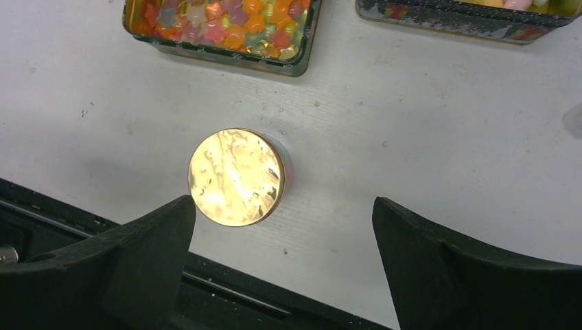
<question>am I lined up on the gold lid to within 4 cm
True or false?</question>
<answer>false</answer>
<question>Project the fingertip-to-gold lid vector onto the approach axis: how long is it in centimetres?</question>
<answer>approximately 7.2 cm</answer>
